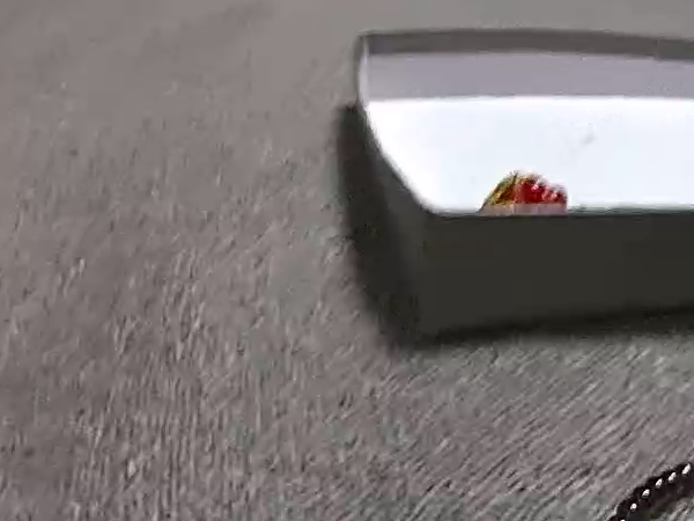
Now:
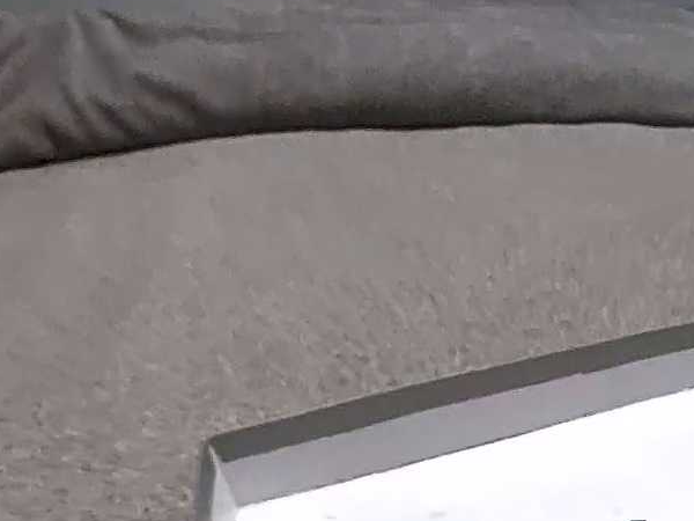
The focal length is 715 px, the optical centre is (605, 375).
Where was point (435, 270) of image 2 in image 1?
[527, 25]
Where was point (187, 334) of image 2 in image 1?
[313, 30]
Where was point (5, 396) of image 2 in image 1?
[142, 51]
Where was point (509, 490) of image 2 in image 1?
[588, 118]
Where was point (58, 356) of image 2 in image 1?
[193, 35]
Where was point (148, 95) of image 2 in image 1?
out of view
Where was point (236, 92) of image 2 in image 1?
out of view
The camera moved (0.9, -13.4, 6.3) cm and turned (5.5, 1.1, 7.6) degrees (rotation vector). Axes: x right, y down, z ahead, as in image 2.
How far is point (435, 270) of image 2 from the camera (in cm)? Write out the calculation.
Match in image 1: (527, 25)
Lens distortion: too large to triangulate
Depth by eye ≈ 43.3 cm
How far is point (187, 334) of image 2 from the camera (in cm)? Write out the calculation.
Match in image 1: (313, 30)
Lens distortion: too large to triangulate
Depth by eye ≈ 34.5 cm
